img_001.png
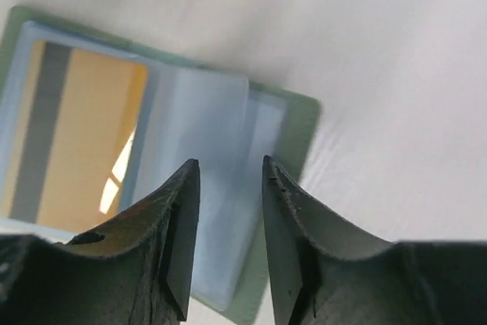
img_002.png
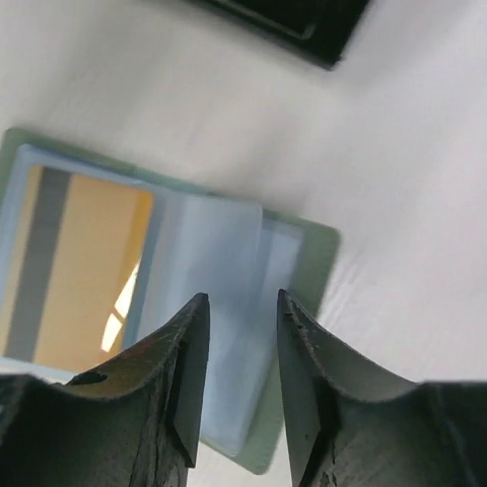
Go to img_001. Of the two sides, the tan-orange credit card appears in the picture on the left.
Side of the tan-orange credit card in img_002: left.
